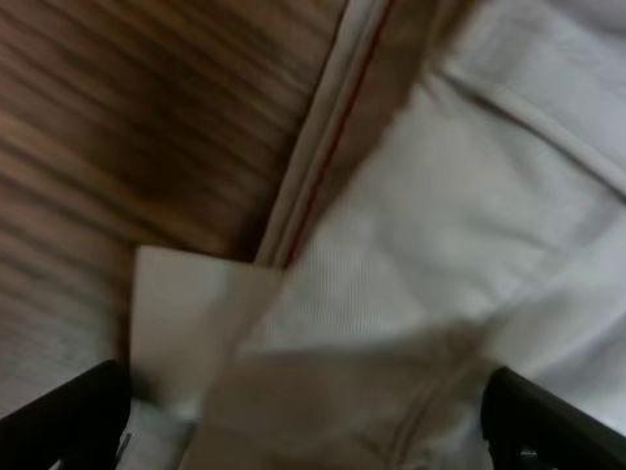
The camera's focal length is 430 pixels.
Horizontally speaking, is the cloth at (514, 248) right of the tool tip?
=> yes
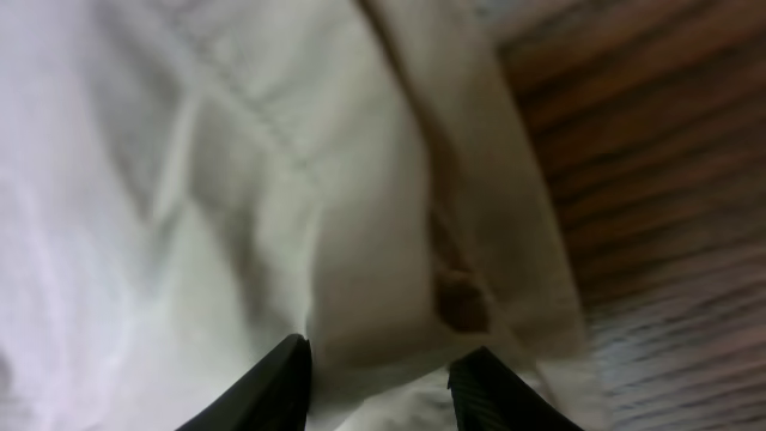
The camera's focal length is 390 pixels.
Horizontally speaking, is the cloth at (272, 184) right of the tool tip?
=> no
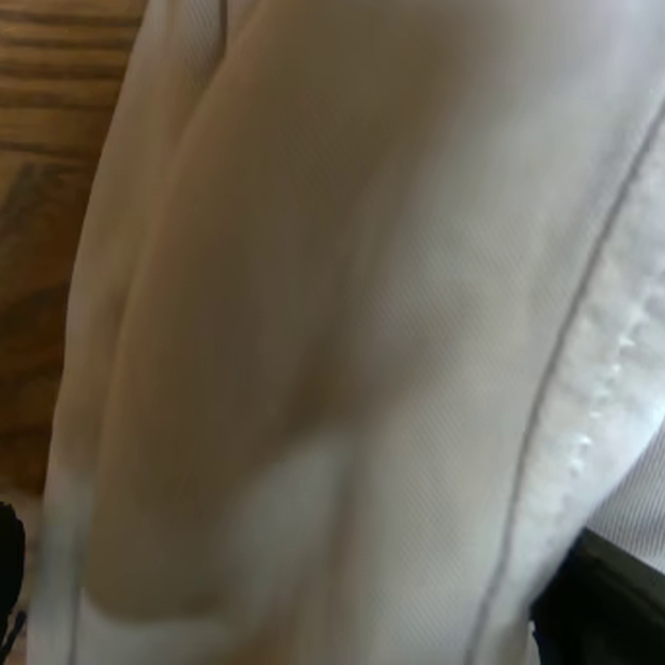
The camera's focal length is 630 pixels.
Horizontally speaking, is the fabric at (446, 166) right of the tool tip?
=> yes
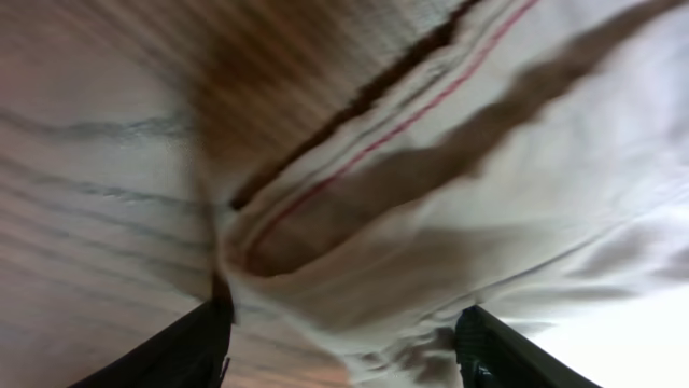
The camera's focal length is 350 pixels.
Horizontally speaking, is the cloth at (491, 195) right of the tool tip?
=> yes
